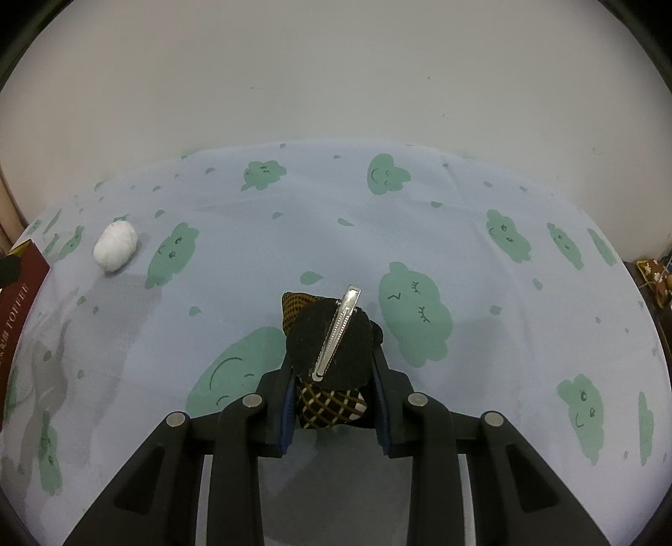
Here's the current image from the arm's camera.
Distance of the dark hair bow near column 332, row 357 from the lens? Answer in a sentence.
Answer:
Seen from the camera, the dark hair bow near column 332, row 357 lies at a depth of 9.3 cm.
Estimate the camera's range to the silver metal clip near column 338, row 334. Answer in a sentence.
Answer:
In this image, the depth of the silver metal clip near column 338, row 334 is roughly 9.8 cm.
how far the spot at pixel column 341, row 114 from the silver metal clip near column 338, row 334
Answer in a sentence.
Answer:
The vector from the spot at pixel column 341, row 114 to the silver metal clip near column 338, row 334 has a length of 26.6 cm.
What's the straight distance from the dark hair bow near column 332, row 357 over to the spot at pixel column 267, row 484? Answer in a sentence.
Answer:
The estimated distance from the spot at pixel column 267, row 484 to the dark hair bow near column 332, row 357 is 6.5 cm.
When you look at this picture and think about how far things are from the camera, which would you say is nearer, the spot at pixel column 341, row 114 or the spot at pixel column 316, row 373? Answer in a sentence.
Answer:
Of the spot at pixel column 341, row 114 and the spot at pixel column 316, row 373, the camera is closer to the spot at pixel column 316, row 373.
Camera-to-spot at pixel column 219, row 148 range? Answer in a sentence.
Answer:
Measured from the camera, the spot at pixel column 219, row 148 is 28.4 cm away.
